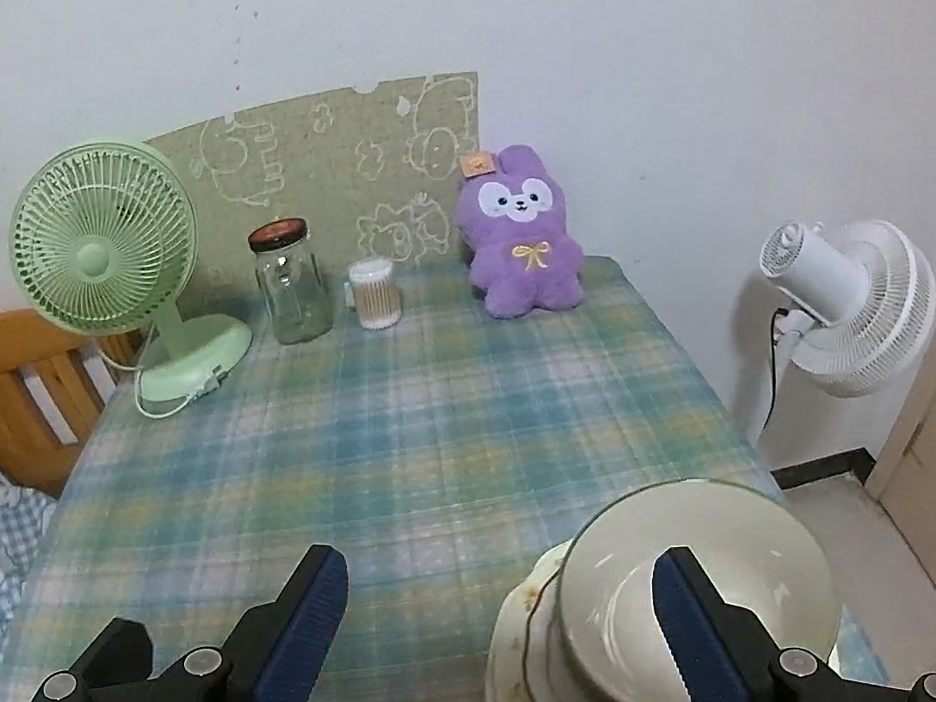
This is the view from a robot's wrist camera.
**If the white floor fan at pixel x=863, y=287 slides right in the image, does the sideways gap between it and the green desk fan at pixel x=103, y=225 get smaller?**
No

**If a depth image from this camera shows near things brighter, would the purple plush toy appear darker than the green desk fan at pixel x=103, y=225?**
Yes

**If the image were wrongly displayed as its mirror image, which way would one look from the green desk fan at pixel x=103, y=225 to find the white floor fan at pixel x=863, y=287, left or right?**
Left

**In a depth image where larger numbers mean farther from the camera, which would have the larger value, the green desk fan at pixel x=103, y=225 or the purple plush toy?**
The purple plush toy

